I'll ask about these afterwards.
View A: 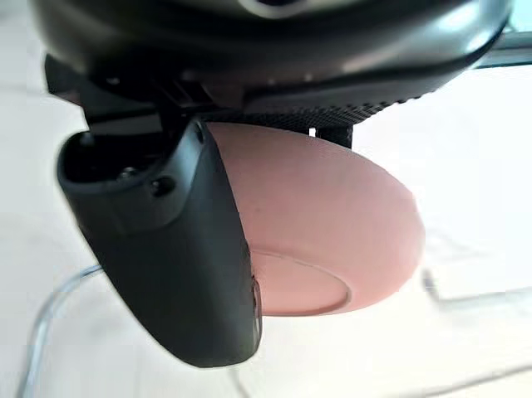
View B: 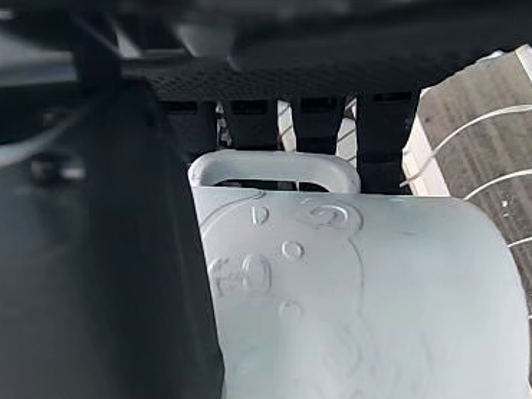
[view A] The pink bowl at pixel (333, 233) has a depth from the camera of 9.4 cm.
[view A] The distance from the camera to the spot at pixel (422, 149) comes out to 68.9 cm.
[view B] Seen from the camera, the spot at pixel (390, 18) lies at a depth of 5.0 cm.
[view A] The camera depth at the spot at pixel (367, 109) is 7.2 cm.
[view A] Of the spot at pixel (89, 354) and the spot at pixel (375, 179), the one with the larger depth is the spot at pixel (89, 354).
